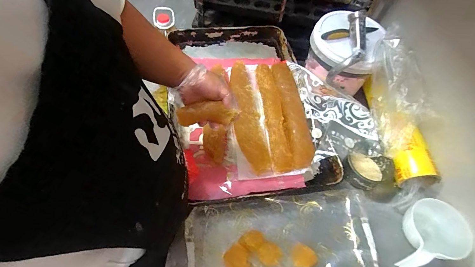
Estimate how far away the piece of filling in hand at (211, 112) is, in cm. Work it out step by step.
Endpoints: (176, 114), (239, 112)
Actual size ≈ 13.0 cm
Size in pixels = √((239 − 176)² + (114 − 112)²) = 63 px
Focal length ≈ 250 px
Depth = focal length × actual size ÷ size in pixels = 250 × 13.0 ÷ 63 = 51.6 cm
